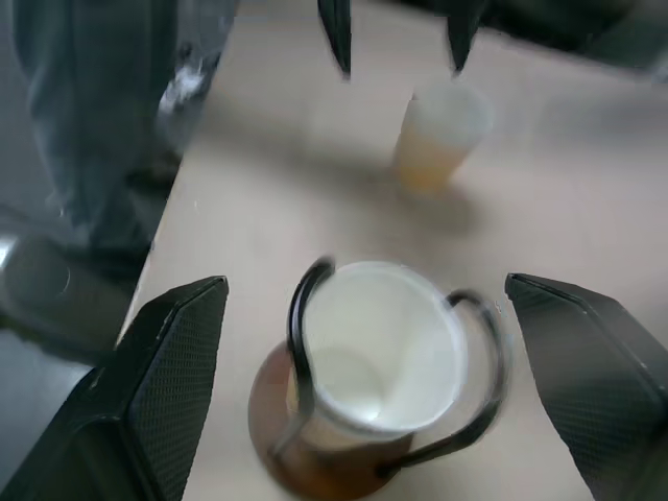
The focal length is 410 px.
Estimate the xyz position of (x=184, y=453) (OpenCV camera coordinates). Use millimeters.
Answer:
(-26, 36, 72)

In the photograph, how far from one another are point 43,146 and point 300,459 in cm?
84.1

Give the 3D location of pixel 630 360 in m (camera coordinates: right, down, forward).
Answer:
(0.047, 0.017, 0.063)

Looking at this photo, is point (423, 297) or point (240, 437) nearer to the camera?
point (423, 297)

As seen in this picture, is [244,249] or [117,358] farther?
[244,249]

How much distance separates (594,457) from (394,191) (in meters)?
0.334

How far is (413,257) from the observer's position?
0.351 meters

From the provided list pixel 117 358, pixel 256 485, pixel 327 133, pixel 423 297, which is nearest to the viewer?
pixel 117 358

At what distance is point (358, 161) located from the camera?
1.318 feet

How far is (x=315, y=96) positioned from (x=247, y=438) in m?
0.342

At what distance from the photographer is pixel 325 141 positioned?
40.6 cm

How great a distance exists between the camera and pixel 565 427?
0.078m

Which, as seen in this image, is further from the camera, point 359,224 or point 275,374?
point 359,224

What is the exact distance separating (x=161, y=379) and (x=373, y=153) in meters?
0.374

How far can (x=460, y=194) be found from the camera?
0.410 metres

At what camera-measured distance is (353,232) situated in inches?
13.84

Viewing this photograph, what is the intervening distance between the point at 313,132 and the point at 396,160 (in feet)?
0.285

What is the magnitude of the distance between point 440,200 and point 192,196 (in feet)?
0.750

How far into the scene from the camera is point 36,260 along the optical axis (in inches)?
13.84

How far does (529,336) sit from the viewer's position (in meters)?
0.093

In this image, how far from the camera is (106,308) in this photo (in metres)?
0.432

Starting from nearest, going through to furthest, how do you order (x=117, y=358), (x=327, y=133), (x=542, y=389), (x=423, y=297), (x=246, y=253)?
(x=117, y=358)
(x=542, y=389)
(x=423, y=297)
(x=246, y=253)
(x=327, y=133)

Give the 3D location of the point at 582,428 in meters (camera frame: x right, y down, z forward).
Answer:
(0.046, 0.032, 0.074)
